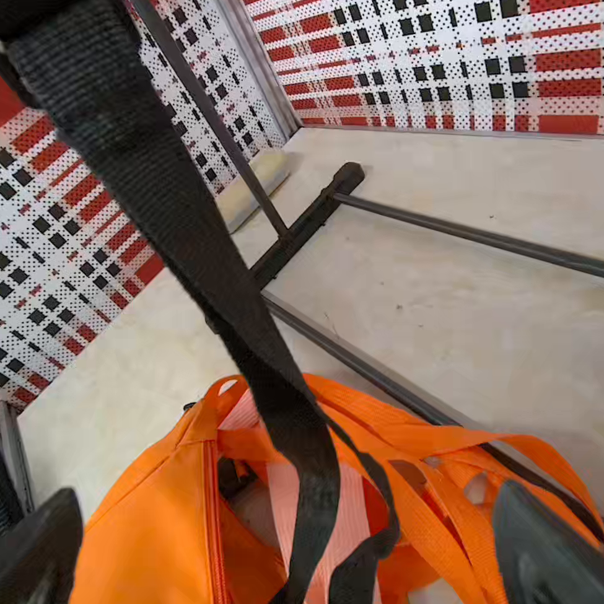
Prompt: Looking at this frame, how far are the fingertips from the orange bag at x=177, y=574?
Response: 9.4 inches

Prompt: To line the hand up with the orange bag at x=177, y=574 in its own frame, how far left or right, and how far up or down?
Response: left by 2.7 inches, then down by 8.0 inches

